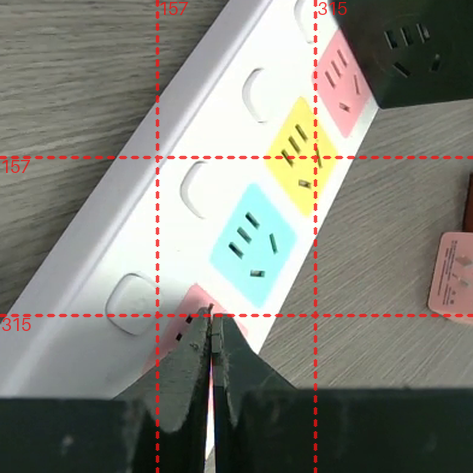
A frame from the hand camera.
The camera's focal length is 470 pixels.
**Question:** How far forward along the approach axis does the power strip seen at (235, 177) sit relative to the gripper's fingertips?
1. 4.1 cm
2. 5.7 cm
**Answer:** 1

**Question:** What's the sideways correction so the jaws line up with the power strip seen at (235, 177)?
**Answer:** Right by 0.7 cm.

